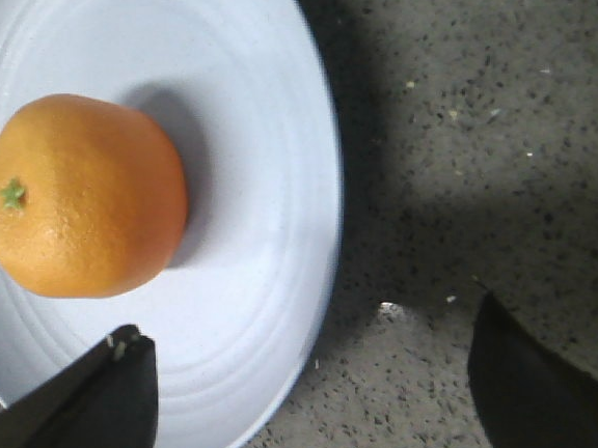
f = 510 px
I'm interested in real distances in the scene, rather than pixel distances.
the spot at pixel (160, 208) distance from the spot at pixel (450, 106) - 10 centimeters
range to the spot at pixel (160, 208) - 17 centimeters
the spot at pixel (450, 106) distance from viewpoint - 16 centimeters
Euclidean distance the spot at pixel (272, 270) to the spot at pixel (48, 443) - 12 centimeters
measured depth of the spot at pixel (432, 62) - 16 centimeters
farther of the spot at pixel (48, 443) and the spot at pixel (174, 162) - the spot at pixel (174, 162)
